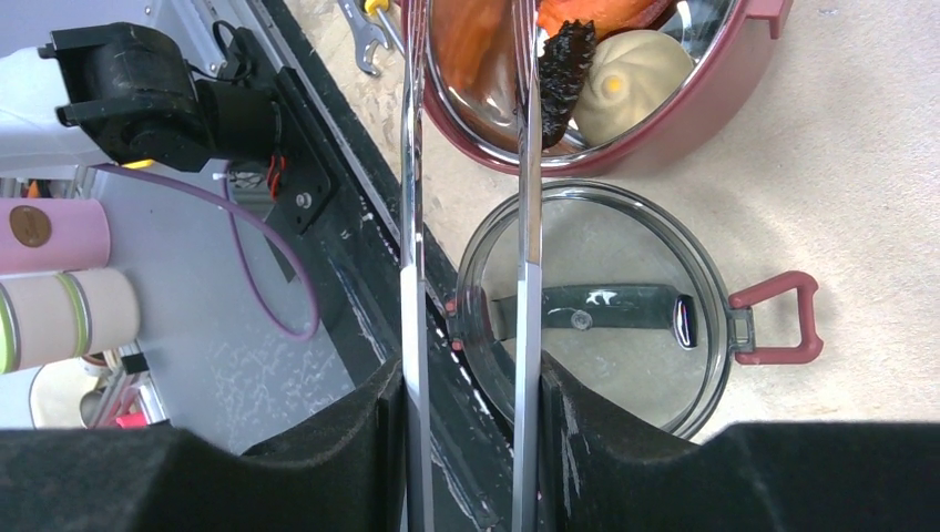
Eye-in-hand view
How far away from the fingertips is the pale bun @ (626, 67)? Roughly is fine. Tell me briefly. 0.15 m away.
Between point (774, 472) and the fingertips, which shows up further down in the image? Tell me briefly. In the image, point (774, 472) appears further down.
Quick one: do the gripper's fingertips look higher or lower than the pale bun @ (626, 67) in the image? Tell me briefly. The gripper's fingertips are lower in the image.
